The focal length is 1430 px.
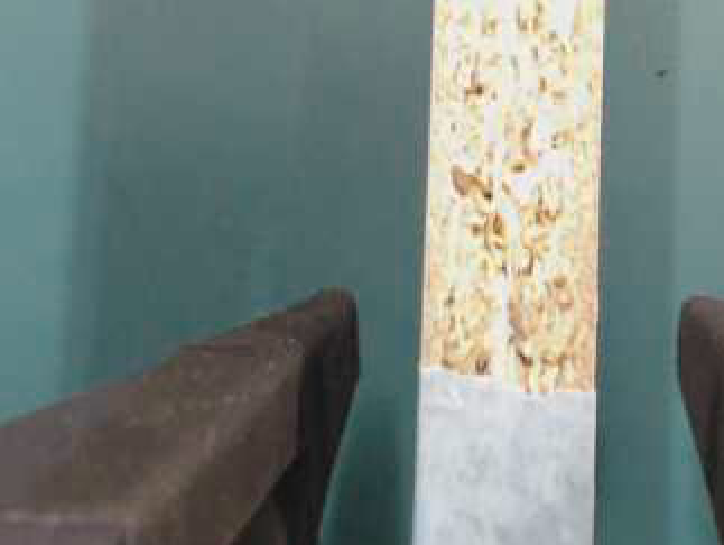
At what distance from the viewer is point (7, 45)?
7.09 inches

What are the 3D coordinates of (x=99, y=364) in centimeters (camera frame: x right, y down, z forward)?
(-3.1, 1.1, 17.1)

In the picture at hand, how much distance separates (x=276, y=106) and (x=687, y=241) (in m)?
0.05

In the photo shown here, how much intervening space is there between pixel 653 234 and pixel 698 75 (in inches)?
0.78

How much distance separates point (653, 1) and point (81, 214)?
0.07 m

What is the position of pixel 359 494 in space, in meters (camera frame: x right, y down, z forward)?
(0.000, 0.026, 0.169)

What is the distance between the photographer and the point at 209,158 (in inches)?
6.91

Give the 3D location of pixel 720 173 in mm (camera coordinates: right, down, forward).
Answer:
(43, -12, 167)

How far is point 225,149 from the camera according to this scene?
0.575 ft

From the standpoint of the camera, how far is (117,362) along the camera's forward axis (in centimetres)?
17.1

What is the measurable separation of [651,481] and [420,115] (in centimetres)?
5.2

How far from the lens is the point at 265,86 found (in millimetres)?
175

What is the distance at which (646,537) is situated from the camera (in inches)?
6.45

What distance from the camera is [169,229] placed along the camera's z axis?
17.5 centimetres

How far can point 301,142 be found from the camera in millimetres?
174

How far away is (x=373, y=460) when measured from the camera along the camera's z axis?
0.559 feet
